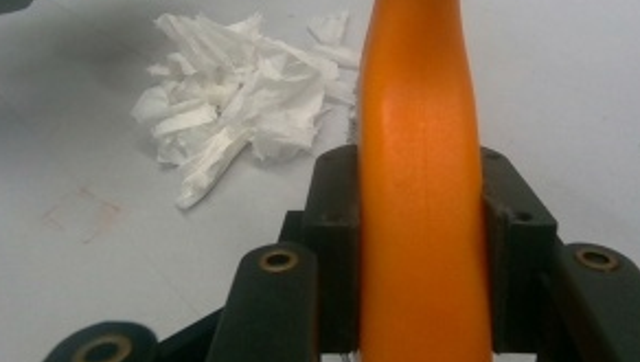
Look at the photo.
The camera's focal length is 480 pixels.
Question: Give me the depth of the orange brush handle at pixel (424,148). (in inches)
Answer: 3.3 inches.

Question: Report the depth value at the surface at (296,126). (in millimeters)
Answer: 253 millimeters.

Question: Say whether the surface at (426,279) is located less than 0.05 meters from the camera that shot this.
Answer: No.

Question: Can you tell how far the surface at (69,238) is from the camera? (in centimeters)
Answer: 26.4 centimeters.

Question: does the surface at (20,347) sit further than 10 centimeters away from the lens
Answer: Yes.

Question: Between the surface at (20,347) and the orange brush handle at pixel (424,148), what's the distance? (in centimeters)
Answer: 22.1 centimeters.

